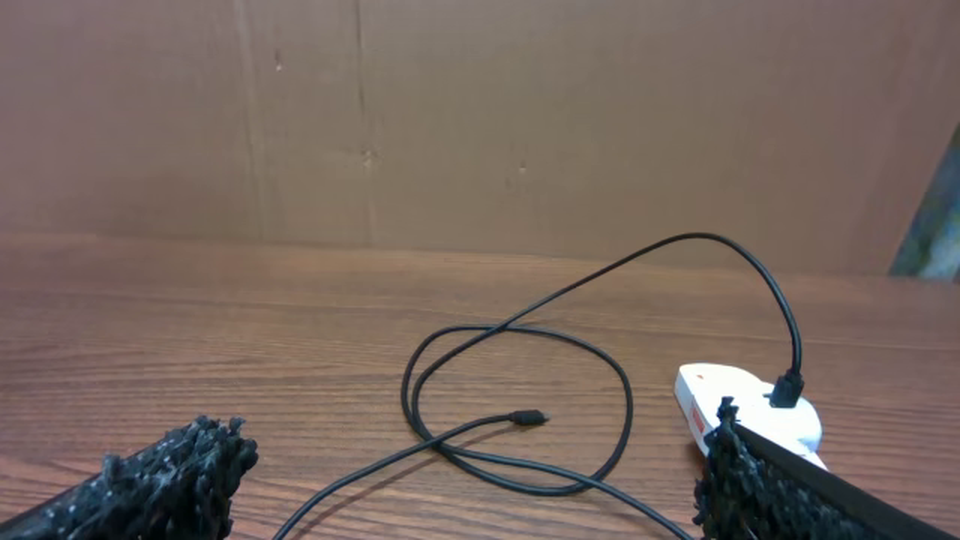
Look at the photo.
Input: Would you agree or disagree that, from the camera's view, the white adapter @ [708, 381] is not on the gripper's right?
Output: Disagree
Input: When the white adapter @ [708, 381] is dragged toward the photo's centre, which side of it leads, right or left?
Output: Left
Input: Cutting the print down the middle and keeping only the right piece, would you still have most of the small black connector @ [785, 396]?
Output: Yes
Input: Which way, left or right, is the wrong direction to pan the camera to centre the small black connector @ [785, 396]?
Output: Left
